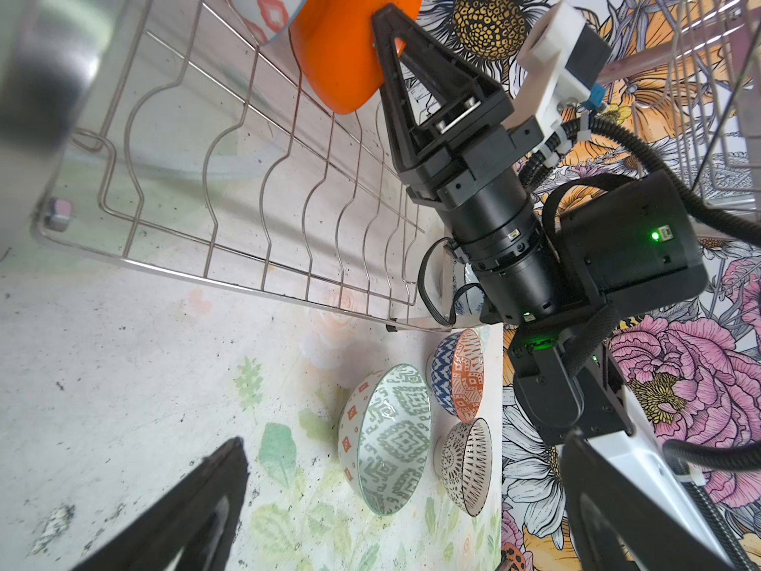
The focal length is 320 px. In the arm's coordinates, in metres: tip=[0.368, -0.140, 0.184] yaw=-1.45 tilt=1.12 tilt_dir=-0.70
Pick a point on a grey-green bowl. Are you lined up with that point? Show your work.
Grey-green bowl: at (390, 440)
Going straight down, the gripper lands at: (151, 403)
Gap right in the image ≈ 0.217 m
Gap up in the image ≈ -0.064 m
Image right, in the arm's axes = (cos(yaw), sin(yaw)) = (cos(-1.45), sin(-1.45)) = (0.121, -0.993)
Image up, in the arm's axes = (-sin(yaw), cos(yaw)) = (0.993, 0.121)
Move = gap right × image right + gap up × image up = 0.217 × (0.121, -0.993) + (-0.064) × (0.993, 0.121) = (-0.037, -0.223) m
New position = tip + move = (0.368, -0.140) + (-0.037, -0.223) = (0.331, -0.363) m
Length of the move = √((-0.037)² + (-0.223)²) = 0.226 m
Lined up (within 0.02 m)? 0.226 ≥ 0.02, so no
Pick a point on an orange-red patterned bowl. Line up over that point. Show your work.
Orange-red patterned bowl: at (465, 376)
Going straight down, the gripper lands at: (151, 403)
Gap right in the image ≈ 0.398 m
Gap up in the image ≈ -0.016 m (measured in the arm's xy plane; from this camera angle, the point appears above the landing spot)
Image right, in the arm's axes = (cos(yaw), sin(yaw)) = (cos(-1.45), sin(-1.45)) = (0.121, -0.993)
Image up, in the arm's axes = (-sin(yaw), cos(yaw)) = (0.993, 0.121)
Move = gap right × image right + gap up × image up = 0.398 × (0.121, -0.993) + (-0.016) × (0.993, 0.121) = (0.032, -0.397) m
New position = tip + move = (0.368, -0.140) + (0.032, -0.397) = (0.400, -0.537) m
Length of the move = √(0.032² + (-0.397)²) = 0.398 m
Lined up before the move (within 0.02 m)? 0.398 ≥ 0.02, so no
